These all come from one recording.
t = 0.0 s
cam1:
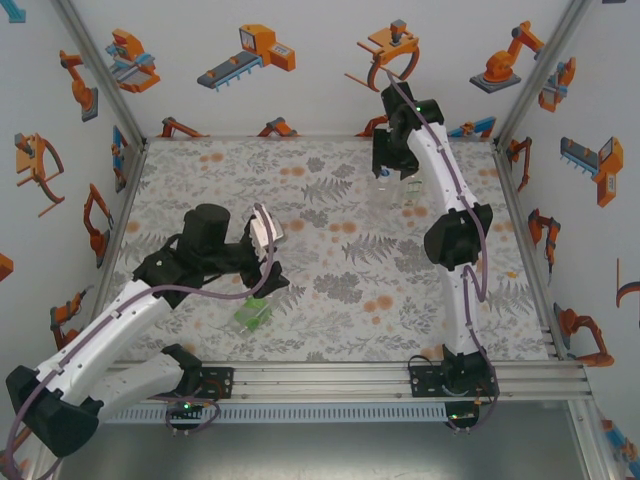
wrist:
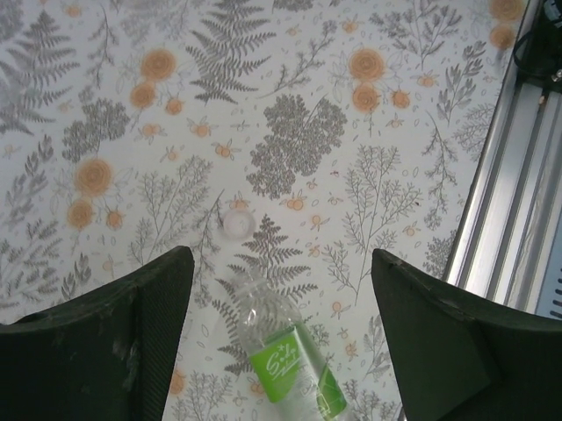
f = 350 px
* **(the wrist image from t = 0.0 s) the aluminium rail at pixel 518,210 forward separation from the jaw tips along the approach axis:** 0.149 m
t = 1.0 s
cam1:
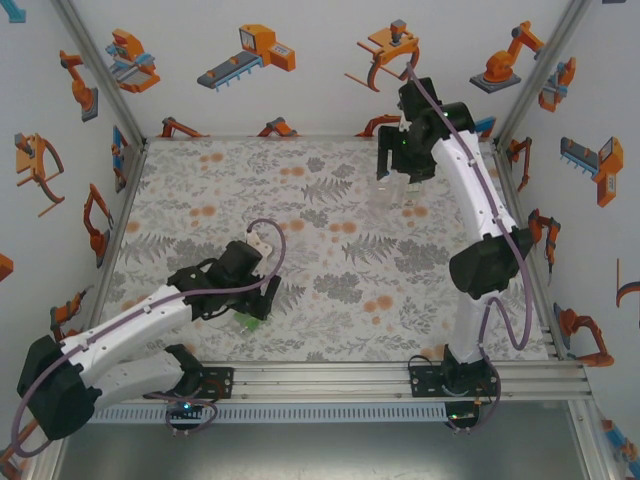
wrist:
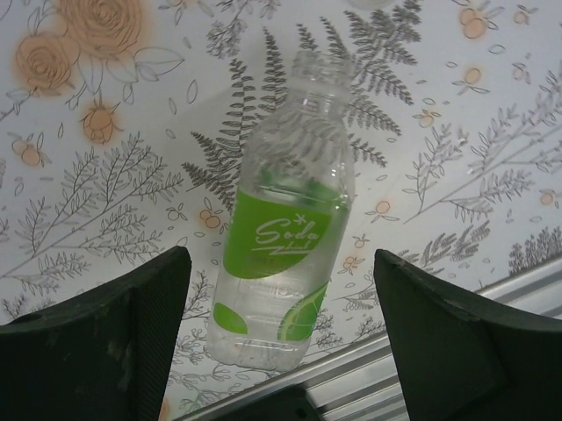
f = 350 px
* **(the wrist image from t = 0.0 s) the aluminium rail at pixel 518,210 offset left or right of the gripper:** 0.247 m to the right
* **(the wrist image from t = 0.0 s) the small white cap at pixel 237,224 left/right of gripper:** left
